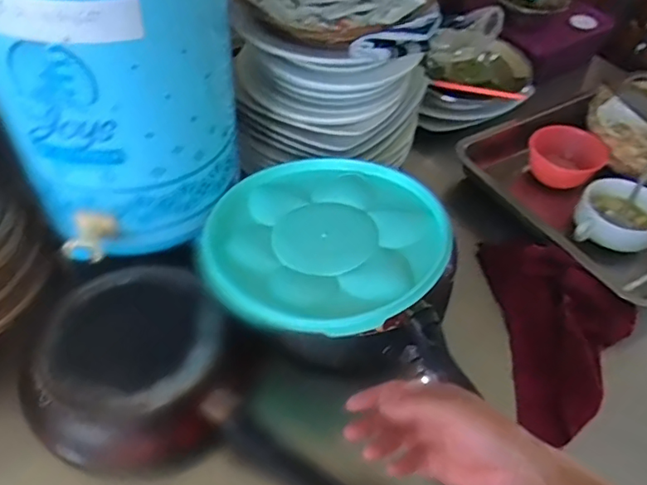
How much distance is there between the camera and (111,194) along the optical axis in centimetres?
53.2

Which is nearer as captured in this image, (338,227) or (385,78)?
(338,227)

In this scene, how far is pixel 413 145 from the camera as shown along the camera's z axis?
889 mm

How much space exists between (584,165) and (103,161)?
26.98 inches

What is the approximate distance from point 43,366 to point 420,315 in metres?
0.376

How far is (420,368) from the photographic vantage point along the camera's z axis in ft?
1.878

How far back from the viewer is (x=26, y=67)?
0.451 meters

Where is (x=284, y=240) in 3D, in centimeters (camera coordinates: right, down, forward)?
(-4.3, 0.0, 58.3)

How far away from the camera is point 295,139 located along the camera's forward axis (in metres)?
0.714

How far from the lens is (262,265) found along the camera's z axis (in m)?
0.547

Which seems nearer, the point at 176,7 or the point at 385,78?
the point at 176,7

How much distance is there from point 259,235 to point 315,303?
0.112 meters

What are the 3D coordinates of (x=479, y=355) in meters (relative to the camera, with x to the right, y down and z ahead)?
(0.220, 0.162, 0.783)

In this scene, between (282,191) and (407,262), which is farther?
(282,191)

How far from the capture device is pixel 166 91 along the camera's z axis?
0.486 meters

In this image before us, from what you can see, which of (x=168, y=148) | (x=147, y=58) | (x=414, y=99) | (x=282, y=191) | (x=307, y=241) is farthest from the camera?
(x=414, y=99)

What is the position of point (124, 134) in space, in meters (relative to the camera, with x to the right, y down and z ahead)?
(-0.179, -0.095, 0.492)

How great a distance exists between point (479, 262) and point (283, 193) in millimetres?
274

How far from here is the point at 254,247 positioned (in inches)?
22.30

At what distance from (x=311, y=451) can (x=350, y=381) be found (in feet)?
0.275

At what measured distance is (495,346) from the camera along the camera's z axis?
0.771m

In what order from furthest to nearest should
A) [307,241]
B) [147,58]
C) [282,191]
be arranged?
[282,191] → [307,241] → [147,58]

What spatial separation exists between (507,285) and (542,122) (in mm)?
351
